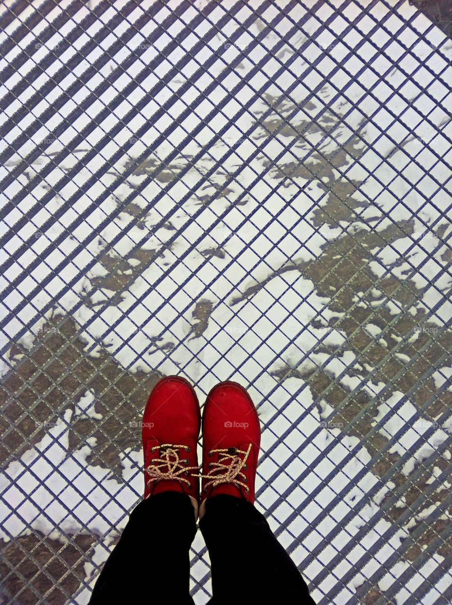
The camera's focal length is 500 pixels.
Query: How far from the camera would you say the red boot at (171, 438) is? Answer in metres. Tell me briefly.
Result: In this image, the depth of the red boot at (171, 438) is roughly 0.833 metres.
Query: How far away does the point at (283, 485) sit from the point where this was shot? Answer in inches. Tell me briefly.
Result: Measured from the camera, the point at (283, 485) is 35.3 inches away.
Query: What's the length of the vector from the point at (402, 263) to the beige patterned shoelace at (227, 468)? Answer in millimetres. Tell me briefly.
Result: Going straight from the point at (402, 263) to the beige patterned shoelace at (227, 468) covers 476 millimetres.
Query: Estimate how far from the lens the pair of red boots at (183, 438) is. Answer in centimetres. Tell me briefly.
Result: Looking through the camera, the pair of red boots at (183, 438) is about 83.3 centimetres away.
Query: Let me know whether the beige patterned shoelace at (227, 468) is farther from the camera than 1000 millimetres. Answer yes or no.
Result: no
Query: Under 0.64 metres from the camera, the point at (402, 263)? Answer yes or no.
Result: no
